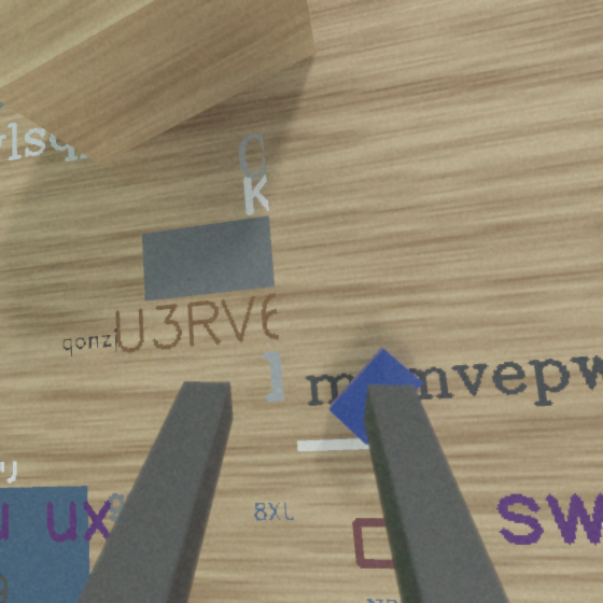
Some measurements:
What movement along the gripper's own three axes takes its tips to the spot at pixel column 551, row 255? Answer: 10.6 centimeters to the right, 1.4 centimeters up and 7.4 centimeters forward to get there.
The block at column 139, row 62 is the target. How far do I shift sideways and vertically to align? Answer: Needs 6.6 centimeters to the left and 8.7 centimeters up to point at the block at column 139, row 62.
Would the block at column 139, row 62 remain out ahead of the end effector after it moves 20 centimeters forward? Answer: No
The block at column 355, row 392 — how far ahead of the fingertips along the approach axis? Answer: About 4.5 centimeters, forward only.
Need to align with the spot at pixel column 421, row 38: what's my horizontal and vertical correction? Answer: Move the gripper 5.7 centimeters to the right and 10.1 centimeters up.
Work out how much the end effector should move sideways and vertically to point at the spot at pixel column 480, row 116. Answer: The offset is 8.1 centimeters to the right and 6.8 centimeters up.
